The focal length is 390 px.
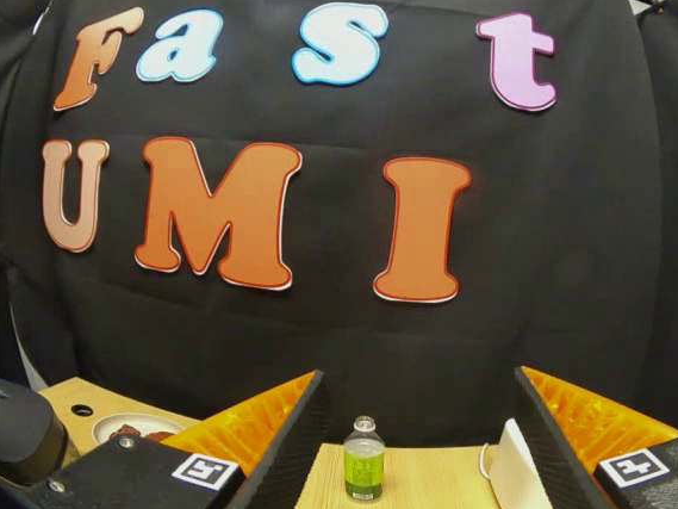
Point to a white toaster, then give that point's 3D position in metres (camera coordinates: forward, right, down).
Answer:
(514,489), at (0.411, 0.218, 0.397)

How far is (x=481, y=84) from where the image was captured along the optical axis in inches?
26.22

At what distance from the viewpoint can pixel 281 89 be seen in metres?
0.699

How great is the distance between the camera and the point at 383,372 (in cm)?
71.3

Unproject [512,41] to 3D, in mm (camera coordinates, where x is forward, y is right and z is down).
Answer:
(650, 363, -527)

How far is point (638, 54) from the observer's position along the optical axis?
2.090 ft

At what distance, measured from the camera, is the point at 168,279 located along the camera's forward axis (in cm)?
75.8

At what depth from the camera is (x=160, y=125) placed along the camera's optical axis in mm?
727

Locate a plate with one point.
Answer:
(105, 428)

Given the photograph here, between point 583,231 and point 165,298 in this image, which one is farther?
point 165,298

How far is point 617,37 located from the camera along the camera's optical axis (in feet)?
2.095

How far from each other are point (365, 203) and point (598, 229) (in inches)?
19.21

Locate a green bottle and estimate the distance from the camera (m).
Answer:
[364,461], 0.466 m

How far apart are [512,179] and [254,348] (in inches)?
25.13

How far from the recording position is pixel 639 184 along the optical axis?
646 mm

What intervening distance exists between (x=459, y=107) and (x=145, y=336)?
0.879m

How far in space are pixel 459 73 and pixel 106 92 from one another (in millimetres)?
833

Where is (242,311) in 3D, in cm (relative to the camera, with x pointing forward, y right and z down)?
(74.2, -19.4, 13.1)
